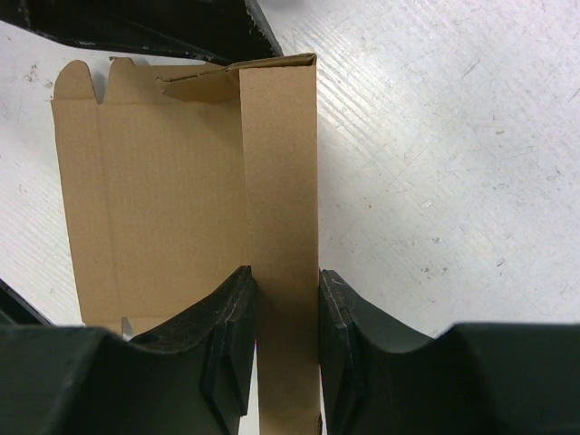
From where the camera sits, is the plain cardboard strip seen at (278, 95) closer or farther than the thin brown kraft paper box seen at (190, 181)?
Answer:
Closer.
From the camera's view, to reach the plain cardboard strip, which way must the thin brown kraft paper box seen at (190, 181) travel horizontally?
Answer:
Right.
